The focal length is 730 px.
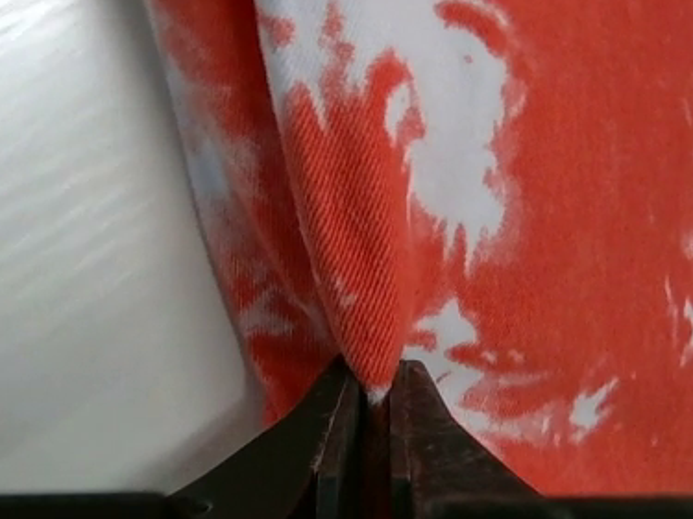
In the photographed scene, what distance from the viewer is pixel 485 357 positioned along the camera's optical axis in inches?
5.68

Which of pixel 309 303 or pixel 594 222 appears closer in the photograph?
pixel 309 303

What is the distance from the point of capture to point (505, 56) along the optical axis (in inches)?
6.25

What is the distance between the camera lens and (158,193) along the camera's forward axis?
0.142m

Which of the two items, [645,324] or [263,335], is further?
[645,324]

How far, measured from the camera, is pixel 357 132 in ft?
0.408

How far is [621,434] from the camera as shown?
170 millimetres

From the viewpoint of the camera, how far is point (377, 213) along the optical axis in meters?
0.124

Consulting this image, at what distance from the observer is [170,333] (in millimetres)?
133

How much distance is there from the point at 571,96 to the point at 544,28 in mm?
17

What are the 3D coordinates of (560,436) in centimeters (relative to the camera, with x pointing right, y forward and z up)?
(4.8, 15.8, -4.0)

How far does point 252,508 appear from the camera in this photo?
0.074 m

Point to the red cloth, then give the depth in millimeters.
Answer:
[584,119], 174 millimeters

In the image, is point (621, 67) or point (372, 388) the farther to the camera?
point (621, 67)

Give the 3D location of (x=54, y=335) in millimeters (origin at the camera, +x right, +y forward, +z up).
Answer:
(-46, 118, -12)

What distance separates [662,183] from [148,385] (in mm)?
139

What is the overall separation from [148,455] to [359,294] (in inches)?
1.80

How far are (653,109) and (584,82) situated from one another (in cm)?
2.6
